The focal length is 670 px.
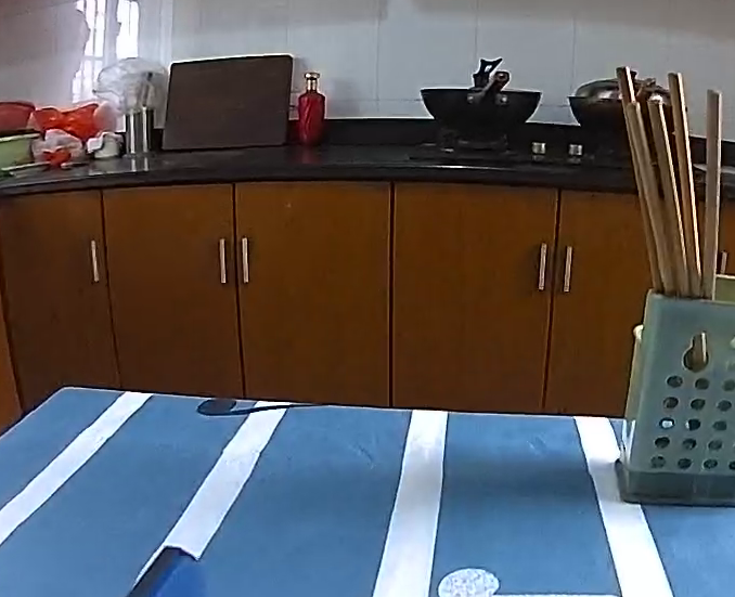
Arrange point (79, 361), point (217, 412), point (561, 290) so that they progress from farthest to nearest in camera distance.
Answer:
point (79, 361), point (561, 290), point (217, 412)

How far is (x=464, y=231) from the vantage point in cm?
150.4

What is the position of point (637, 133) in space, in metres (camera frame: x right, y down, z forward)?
(0.135, -0.087, 0.314)

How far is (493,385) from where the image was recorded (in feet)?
5.226

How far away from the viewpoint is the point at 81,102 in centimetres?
217.3

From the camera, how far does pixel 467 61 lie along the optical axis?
76.38 inches

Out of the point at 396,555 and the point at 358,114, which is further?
the point at 358,114

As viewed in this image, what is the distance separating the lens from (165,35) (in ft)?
6.805

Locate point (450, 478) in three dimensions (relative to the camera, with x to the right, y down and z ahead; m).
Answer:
(0.055, 0.121, 0.436)

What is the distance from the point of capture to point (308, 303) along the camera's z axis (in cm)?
160.3

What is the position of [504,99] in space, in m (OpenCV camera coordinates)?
(0.320, -0.493, 1.560)

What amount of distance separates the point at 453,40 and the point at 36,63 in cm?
152.4

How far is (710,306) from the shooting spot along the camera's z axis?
0.347 m

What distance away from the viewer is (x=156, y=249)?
1627 mm

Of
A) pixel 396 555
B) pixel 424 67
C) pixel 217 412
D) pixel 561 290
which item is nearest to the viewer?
pixel 396 555

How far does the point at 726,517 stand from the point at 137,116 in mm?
2092

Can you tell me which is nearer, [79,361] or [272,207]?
[272,207]

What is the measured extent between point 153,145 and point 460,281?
118.9cm

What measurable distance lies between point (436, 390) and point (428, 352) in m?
0.101

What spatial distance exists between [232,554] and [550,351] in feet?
4.261

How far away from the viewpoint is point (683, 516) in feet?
1.234

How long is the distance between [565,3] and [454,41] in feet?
1.185

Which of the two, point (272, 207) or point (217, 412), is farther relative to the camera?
point (272, 207)
